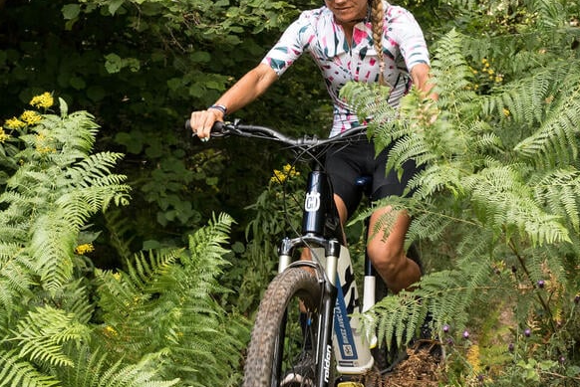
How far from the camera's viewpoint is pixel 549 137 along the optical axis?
3.58 m

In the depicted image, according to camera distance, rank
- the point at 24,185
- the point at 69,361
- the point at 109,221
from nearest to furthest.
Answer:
the point at 69,361
the point at 24,185
the point at 109,221

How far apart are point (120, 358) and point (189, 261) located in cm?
48

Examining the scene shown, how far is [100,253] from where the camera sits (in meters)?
6.11

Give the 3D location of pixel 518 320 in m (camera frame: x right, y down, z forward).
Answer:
(0.92, 0.52, 4.14)

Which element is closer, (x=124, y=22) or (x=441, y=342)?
(x=441, y=342)

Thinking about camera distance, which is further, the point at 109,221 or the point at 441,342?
the point at 109,221

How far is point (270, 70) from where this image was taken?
4427 mm

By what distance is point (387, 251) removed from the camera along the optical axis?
13.6 feet

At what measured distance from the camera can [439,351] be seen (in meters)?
4.69

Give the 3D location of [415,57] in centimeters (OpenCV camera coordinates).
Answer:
(51, -56, 419)

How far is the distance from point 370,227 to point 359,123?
1.71 feet

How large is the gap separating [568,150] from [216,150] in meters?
3.06

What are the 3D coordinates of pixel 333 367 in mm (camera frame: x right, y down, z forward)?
(174, 705, 4111)

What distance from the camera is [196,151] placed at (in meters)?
6.73

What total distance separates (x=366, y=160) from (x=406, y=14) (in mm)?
647

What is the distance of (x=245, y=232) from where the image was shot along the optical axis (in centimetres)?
616

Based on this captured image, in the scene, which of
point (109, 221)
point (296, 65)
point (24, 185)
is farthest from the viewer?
point (296, 65)

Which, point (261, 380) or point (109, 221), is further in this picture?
point (109, 221)

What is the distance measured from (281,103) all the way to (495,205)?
137 inches

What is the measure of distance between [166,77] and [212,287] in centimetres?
229

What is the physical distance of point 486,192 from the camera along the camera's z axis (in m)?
3.37

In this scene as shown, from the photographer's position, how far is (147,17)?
541cm
